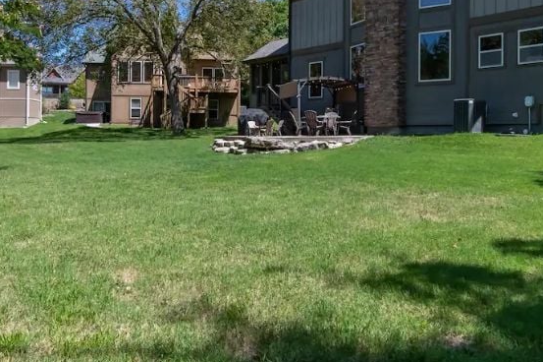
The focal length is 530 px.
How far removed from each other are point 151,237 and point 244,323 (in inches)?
95.4

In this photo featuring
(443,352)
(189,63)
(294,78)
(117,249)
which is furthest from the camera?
(189,63)

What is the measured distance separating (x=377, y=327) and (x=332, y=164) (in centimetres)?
789

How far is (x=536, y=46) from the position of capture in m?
14.6

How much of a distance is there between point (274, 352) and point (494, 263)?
2275 mm

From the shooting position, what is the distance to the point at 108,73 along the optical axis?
33070 mm

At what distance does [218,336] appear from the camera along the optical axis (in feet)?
9.91

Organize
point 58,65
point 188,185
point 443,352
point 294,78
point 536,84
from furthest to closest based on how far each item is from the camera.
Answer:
1. point 58,65
2. point 294,78
3. point 536,84
4. point 188,185
5. point 443,352

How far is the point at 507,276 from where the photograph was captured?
3.89m

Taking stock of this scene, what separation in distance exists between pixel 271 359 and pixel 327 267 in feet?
5.21

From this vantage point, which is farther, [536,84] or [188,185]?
[536,84]

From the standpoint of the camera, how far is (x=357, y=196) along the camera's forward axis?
745cm

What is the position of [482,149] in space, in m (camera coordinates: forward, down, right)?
(12.31, -0.78, 5.02)

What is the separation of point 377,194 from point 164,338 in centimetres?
506

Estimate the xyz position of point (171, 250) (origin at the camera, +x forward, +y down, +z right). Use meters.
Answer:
(4.86, 0.61, -0.90)

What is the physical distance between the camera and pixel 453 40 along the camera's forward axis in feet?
53.8

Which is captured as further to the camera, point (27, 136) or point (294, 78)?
point (27, 136)

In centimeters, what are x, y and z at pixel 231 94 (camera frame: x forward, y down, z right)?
(3931, -657, -301)

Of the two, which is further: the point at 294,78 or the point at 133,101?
the point at 133,101

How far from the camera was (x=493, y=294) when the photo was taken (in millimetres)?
3563

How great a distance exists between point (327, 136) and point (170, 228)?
11274 mm

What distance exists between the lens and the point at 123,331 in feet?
10.1

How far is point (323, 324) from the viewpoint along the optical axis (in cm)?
314
